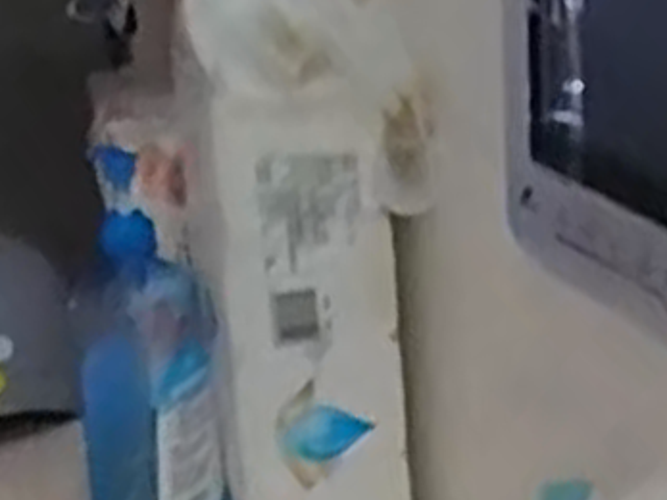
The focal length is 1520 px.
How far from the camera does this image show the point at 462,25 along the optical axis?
0.884 meters

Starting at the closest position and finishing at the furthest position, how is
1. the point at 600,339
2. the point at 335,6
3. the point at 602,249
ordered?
the point at 602,249 < the point at 335,6 < the point at 600,339

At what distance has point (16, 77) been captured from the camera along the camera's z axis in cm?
148.2

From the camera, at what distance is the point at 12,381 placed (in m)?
1.204

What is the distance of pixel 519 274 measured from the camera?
3.085ft

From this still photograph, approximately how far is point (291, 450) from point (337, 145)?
198 mm

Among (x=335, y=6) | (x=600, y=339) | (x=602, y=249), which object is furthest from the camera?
(x=600, y=339)

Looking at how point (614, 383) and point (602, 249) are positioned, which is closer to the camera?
point (602, 249)

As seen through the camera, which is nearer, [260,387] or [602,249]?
[602,249]

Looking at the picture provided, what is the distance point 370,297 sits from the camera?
36.86 inches

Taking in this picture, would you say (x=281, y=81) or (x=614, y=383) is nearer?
(x=281, y=81)

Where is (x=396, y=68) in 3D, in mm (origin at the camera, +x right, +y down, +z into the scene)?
(37, -107, 892)

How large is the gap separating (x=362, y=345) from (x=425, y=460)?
0.096 meters

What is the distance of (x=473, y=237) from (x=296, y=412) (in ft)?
0.512

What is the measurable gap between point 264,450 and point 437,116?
0.780ft

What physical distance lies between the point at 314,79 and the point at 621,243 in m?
0.298

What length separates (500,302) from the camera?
3.108 feet

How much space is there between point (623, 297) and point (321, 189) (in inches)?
11.76

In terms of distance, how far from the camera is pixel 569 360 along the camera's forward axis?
38.20 inches

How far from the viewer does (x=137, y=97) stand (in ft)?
3.855

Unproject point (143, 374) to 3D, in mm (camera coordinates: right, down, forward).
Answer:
(-125, 81, 994)

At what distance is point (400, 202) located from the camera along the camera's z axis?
0.912m

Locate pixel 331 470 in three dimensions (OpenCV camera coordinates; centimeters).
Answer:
(-0.1, 14.1, 97.2)
